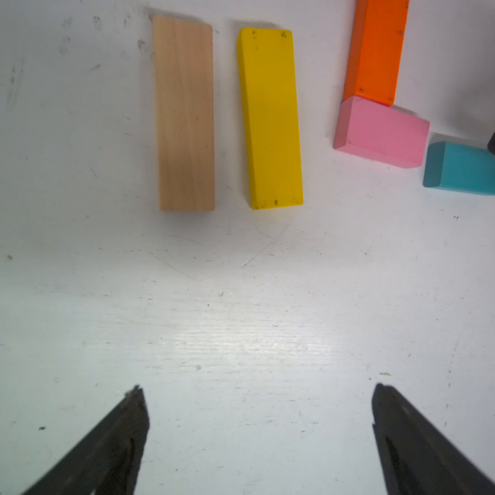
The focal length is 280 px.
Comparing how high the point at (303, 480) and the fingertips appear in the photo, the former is lower.
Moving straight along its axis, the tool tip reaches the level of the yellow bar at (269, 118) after 11 cm.
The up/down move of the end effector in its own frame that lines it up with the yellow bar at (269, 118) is 8 cm up.
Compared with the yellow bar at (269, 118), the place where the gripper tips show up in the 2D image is lower.
